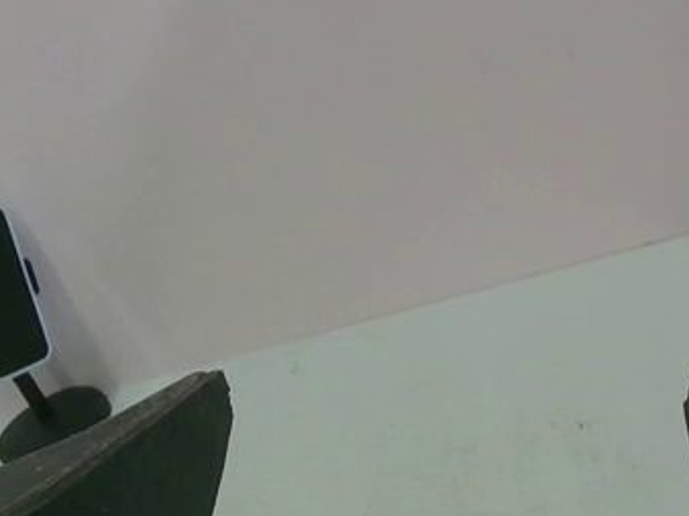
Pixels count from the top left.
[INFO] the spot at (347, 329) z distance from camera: 82.5cm
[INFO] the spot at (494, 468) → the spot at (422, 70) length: 35.0cm
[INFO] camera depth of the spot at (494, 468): 57.9cm
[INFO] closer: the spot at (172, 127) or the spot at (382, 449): the spot at (382, 449)
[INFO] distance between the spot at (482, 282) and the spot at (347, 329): 14.6cm
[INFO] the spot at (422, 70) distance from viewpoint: 71.2cm
